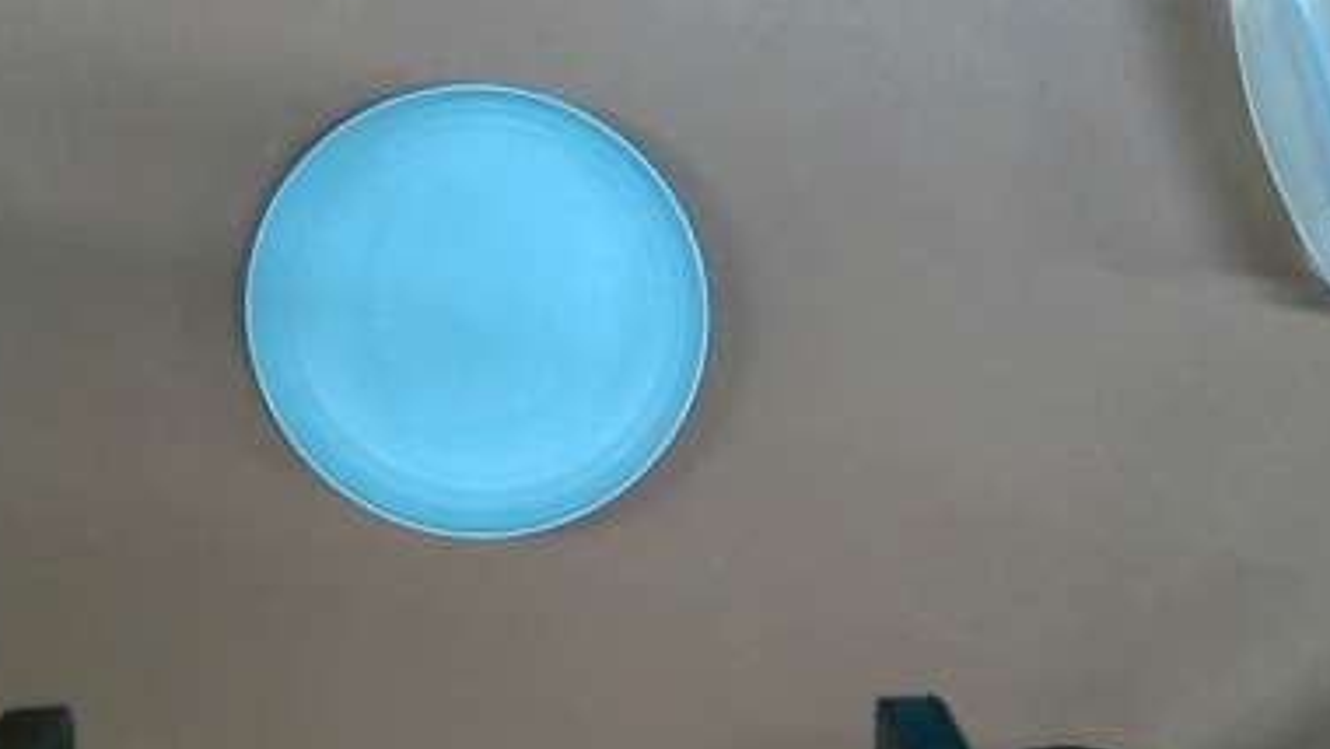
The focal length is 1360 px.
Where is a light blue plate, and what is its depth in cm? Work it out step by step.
Location: (477, 306)
Edge pixels: (246, 311), (708, 311)
Apparent span = 708 - 246 = 462 px
Physical span ≈ 20.3 cm
Distance = focal length · physical span / apparent span = 1360 · 20.3 / 462 = 59.8 cm
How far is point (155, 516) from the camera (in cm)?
63.2
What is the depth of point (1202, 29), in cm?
58.3
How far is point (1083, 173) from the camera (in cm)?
59.4
